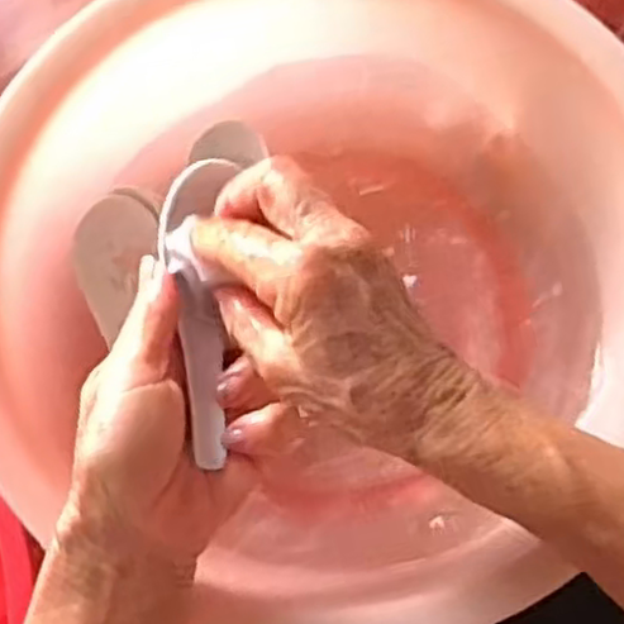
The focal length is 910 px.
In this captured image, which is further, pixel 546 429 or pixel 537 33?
pixel 537 33

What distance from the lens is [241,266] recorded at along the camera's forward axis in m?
0.330

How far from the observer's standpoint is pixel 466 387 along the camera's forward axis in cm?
31.7

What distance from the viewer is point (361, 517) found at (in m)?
0.453

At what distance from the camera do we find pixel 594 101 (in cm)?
42.9

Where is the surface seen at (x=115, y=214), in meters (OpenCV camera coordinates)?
(-0.100, -0.049, 0.469)

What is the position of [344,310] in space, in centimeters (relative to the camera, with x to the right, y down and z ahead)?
(1.1, 0.0, 31.2)

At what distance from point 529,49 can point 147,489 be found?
279mm

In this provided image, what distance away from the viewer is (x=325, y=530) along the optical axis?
0.450 meters

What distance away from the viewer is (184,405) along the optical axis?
35.5 centimetres

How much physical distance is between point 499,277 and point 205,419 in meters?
0.203

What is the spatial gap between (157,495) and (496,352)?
0.685 feet

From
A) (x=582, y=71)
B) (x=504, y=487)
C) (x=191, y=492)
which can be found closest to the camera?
(x=504, y=487)

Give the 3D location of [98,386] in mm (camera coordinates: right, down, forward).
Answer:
(-78, 28, 337)

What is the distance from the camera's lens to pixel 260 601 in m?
0.344

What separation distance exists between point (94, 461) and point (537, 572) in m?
0.166

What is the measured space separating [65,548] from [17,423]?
83mm

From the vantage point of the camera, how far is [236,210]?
36.3cm

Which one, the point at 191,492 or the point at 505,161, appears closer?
the point at 191,492

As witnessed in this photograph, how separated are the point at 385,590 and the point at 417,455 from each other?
6.6cm

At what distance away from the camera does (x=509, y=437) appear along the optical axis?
30.7cm

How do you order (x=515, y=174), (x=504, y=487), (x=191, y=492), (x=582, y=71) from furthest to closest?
(x=515, y=174) > (x=582, y=71) > (x=191, y=492) > (x=504, y=487)
